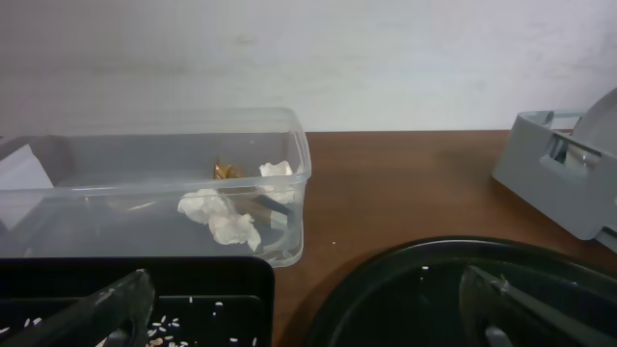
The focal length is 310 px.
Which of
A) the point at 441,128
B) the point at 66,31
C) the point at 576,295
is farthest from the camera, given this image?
the point at 441,128

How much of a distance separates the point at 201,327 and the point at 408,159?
0.414 meters

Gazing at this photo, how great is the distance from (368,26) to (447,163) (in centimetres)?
27.3

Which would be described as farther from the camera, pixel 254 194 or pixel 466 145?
pixel 466 145

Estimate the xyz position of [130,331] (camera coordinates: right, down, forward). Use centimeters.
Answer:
(-4.8, 4.2, 8.3)

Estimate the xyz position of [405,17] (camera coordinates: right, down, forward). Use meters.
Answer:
(0.167, -0.273, 0.542)

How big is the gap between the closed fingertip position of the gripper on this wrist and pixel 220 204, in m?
0.200

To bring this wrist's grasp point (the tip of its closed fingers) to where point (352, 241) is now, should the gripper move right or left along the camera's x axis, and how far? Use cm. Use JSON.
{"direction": "right", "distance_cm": 5.1}

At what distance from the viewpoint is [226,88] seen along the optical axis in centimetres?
57.2

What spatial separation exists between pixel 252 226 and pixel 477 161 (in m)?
0.429

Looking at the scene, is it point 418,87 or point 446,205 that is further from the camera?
point 418,87

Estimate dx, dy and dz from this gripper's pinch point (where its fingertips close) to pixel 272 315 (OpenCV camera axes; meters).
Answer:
(-0.028, 0.076, 0.147)

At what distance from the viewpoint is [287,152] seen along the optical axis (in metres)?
0.436

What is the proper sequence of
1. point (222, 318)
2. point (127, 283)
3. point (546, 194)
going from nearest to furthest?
point (127, 283)
point (222, 318)
point (546, 194)

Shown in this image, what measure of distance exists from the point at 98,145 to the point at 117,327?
45.9 cm

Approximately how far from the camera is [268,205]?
288 millimetres

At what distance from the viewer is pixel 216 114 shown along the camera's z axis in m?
0.595

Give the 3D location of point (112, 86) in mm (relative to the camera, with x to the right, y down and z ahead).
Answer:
(-350, -157, 551)

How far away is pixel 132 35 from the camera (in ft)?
1.689

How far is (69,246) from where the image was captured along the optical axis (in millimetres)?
291

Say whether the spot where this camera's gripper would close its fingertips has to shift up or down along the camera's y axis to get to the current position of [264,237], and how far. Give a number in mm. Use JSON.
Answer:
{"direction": "down", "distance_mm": 30}

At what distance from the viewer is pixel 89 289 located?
280 mm

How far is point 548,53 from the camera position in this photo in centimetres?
59.7

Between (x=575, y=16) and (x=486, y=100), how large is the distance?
0.199 m

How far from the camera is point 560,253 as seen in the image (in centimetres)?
32.6

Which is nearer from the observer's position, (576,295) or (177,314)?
(177,314)

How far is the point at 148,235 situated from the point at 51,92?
0.446 m
